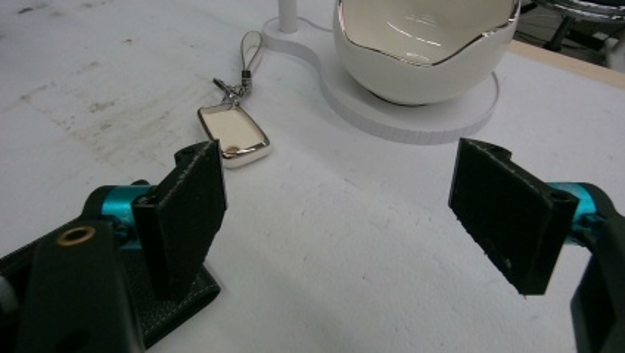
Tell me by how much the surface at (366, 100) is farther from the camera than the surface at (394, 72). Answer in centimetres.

Approximately 5.2 cm

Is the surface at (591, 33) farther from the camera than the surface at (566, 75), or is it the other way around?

The surface at (591, 33)

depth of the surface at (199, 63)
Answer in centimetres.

Approximately 33.2 cm

